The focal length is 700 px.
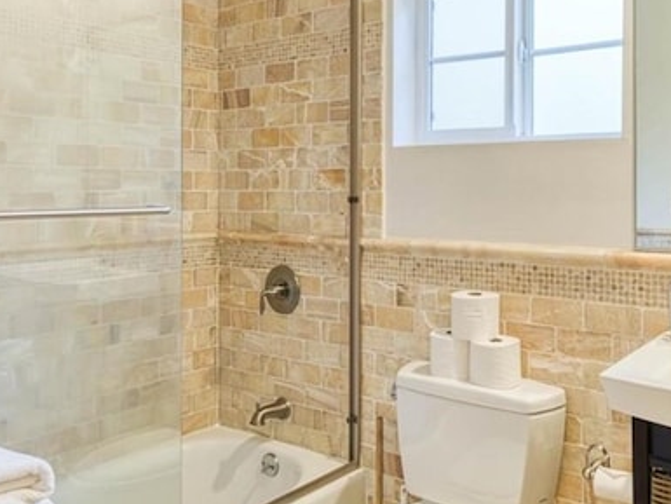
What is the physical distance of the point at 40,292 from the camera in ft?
6.90

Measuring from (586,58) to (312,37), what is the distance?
0.92 meters

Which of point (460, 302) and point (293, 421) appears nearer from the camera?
point (460, 302)

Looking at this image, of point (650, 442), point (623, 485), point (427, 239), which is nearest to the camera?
point (650, 442)

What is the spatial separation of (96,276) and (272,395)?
77cm

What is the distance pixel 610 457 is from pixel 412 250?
801 millimetres

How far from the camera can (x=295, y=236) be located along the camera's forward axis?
2.46 meters

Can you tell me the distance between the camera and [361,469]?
2.31 m

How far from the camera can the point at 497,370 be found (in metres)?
1.82

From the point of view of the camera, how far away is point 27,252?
207cm

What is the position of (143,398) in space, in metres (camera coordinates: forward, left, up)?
(2.30, 0.61, -0.47)

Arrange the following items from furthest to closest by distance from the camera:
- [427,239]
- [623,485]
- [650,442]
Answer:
1. [427,239]
2. [623,485]
3. [650,442]

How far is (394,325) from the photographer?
7.26ft

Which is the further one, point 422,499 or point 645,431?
point 422,499

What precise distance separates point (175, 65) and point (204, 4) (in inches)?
18.1

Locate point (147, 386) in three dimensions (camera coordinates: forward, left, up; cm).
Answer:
(232, 61, -43)

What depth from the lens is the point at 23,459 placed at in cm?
146

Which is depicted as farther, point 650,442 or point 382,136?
point 382,136

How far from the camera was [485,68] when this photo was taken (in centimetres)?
214

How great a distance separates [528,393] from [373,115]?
0.99 m

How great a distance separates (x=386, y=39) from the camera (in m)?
2.20

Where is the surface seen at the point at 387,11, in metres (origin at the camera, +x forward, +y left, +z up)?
(2.19, -0.17, 0.77)

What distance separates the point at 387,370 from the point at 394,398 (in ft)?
0.31
